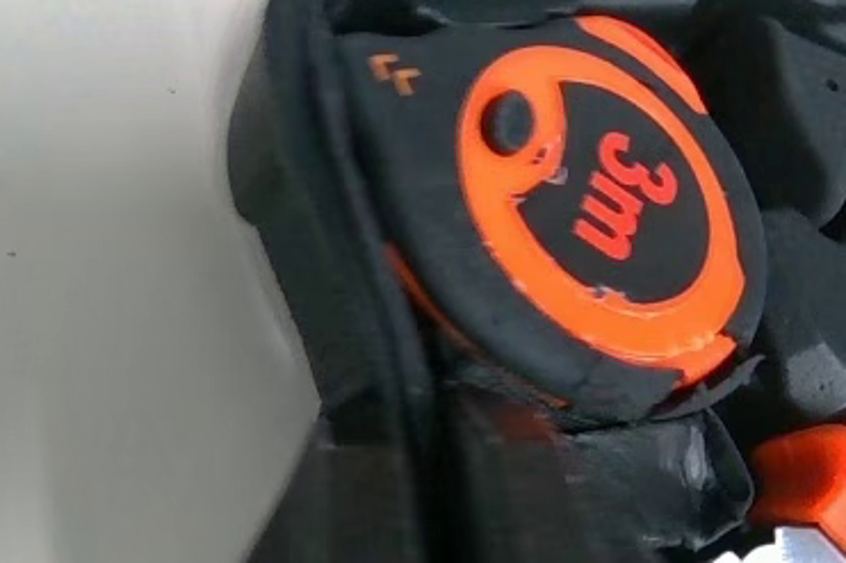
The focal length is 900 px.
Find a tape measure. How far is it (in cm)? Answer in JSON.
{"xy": [564, 201], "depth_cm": 10.3}
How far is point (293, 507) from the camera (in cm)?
7.5
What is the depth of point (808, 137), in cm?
12.9
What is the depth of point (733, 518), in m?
0.109
